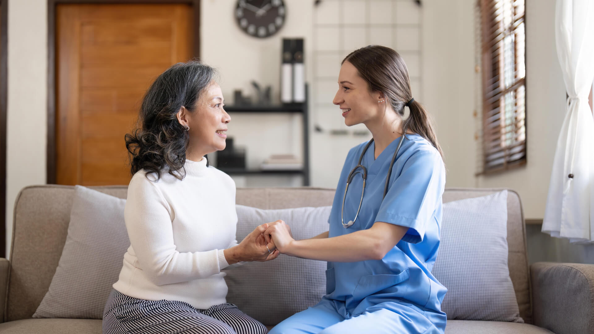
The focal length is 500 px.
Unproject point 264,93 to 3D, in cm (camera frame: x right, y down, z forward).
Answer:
(-24, -54, 366)

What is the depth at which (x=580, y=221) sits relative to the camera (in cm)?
176

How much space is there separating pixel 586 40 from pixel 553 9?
1.67 feet

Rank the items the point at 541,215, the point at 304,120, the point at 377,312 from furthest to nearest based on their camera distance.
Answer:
the point at 304,120
the point at 541,215
the point at 377,312

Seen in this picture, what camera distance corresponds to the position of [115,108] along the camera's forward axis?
12.4 feet

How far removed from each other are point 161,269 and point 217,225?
0.22m

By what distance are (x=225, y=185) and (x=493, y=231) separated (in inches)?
36.4

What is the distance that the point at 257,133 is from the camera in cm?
376

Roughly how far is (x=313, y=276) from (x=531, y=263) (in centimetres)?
87

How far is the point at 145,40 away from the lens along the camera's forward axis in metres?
3.81

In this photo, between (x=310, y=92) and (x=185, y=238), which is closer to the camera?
(x=185, y=238)

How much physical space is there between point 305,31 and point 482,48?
50.7 inches

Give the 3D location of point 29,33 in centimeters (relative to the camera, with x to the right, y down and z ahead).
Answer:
(-199, -100, 373)

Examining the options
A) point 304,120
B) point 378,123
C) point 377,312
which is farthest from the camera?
point 304,120

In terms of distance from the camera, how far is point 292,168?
3555mm

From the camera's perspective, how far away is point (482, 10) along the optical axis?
3236 millimetres

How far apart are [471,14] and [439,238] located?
2.58 metres

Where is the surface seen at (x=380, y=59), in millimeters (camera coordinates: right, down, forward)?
(236, -305, 1419)

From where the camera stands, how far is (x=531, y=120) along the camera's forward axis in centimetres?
247

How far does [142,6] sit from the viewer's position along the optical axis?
3.80 metres

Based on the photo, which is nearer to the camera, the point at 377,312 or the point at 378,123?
the point at 377,312

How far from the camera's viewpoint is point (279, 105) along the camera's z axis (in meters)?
3.68

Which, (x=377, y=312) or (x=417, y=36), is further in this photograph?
(x=417, y=36)
